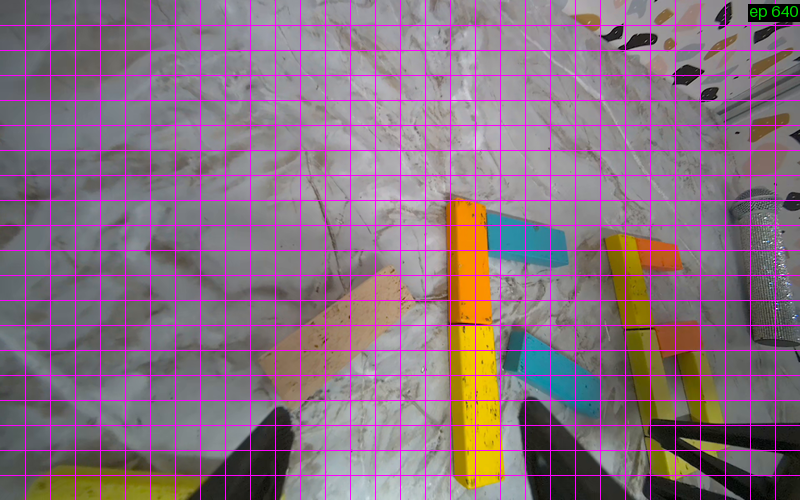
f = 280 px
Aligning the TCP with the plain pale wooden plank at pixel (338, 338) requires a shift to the left.
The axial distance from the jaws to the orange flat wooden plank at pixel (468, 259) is 5 inches.
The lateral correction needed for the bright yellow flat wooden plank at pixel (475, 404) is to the right.
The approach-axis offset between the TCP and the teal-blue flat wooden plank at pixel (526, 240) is 6 inches.
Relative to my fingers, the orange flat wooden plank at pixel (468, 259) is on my right.
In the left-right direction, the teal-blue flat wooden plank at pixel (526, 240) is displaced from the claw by 4 inches right.
